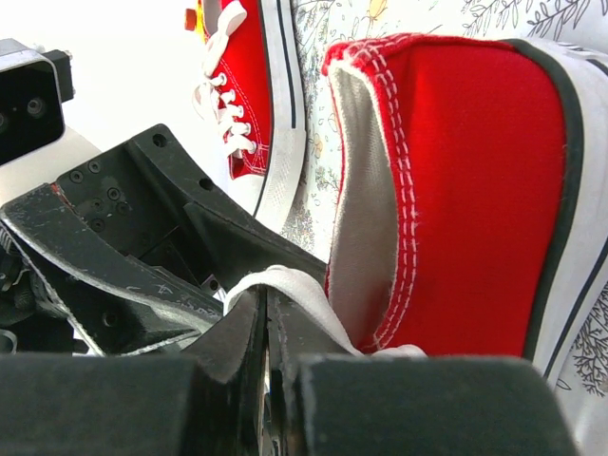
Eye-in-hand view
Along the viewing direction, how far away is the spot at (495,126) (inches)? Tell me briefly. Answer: I'd estimate 3.8 inches.
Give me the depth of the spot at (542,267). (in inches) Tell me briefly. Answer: 4.1 inches from the camera.
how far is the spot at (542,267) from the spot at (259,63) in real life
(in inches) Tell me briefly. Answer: The distance is about 10.2 inches.
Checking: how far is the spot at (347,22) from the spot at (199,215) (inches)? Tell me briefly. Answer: Best guess: 5.8 inches.
